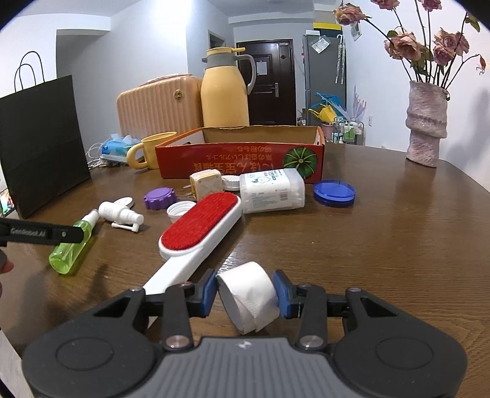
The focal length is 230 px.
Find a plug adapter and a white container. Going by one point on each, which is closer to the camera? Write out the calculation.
Plug adapter: pixel (205, 184), depth ≈ 33.3 cm
White container: pixel (271, 191), depth ≈ 28.2 cm
Compare the depths: 28.2 < 33.3
Answer: white container
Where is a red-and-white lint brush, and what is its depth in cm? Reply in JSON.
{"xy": [199, 237], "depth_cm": 21.6}
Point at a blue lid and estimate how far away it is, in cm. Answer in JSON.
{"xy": [335, 190], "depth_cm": 32.0}
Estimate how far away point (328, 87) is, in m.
2.484
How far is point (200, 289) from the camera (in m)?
0.103
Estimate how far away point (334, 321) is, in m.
0.152
